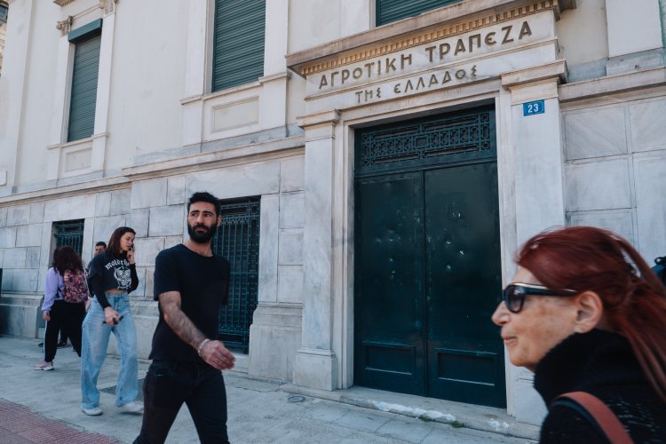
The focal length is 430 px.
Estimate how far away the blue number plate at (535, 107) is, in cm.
467.6
